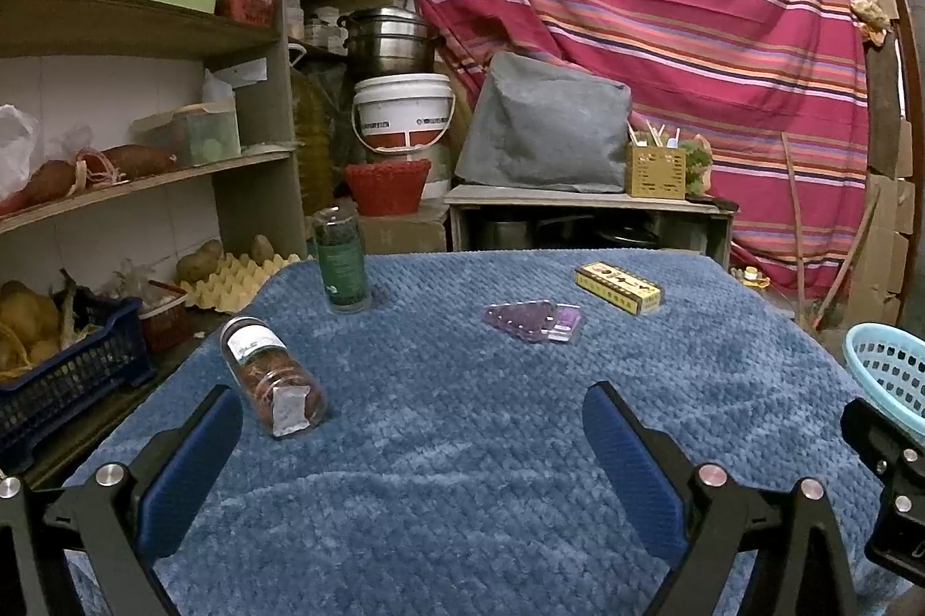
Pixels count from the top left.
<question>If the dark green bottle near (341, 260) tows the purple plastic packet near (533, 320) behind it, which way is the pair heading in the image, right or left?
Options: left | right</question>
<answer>left</answer>
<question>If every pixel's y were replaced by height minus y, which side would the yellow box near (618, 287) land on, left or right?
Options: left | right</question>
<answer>right</answer>
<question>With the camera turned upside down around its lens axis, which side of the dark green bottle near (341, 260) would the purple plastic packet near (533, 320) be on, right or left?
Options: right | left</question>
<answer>left</answer>
